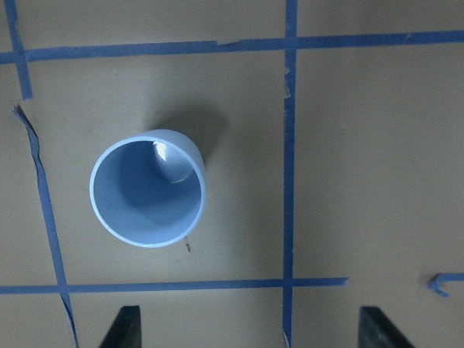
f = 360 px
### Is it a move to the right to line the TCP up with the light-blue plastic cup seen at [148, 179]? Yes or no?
no

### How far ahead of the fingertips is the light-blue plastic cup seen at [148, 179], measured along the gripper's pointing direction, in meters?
0.183 meters.

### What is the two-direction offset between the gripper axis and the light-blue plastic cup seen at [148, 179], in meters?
0.081 meters left, then 0.044 meters up.

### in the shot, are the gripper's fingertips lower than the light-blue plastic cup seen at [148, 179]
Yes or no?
Yes.

